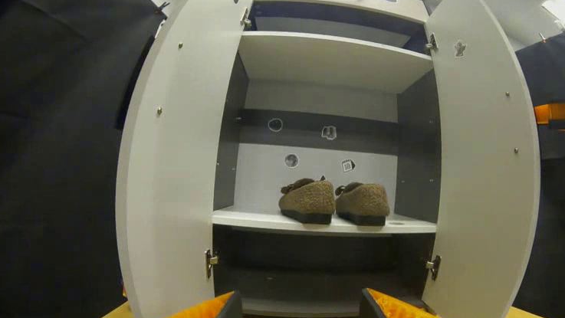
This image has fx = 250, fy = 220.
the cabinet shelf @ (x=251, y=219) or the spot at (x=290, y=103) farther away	the spot at (x=290, y=103)
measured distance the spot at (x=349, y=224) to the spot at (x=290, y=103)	45 centimeters
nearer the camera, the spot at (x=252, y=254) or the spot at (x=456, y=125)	the spot at (x=456, y=125)
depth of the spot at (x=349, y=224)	44 centimeters
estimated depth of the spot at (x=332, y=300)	45 centimeters
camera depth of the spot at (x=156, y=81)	22 centimeters
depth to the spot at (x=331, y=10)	55 centimeters
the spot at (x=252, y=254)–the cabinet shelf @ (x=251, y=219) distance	31 centimeters
